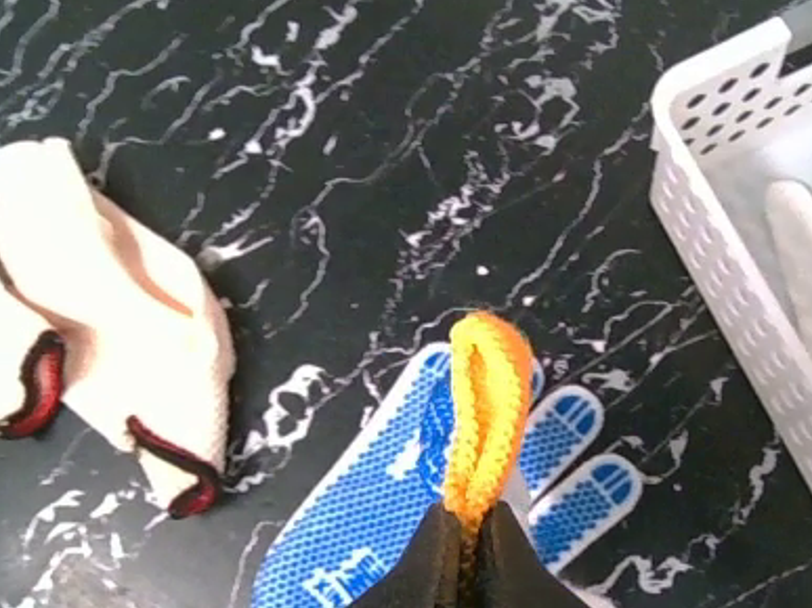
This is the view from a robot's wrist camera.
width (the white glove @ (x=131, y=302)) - 71 millimetres
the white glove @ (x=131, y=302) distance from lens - 373 millimetres
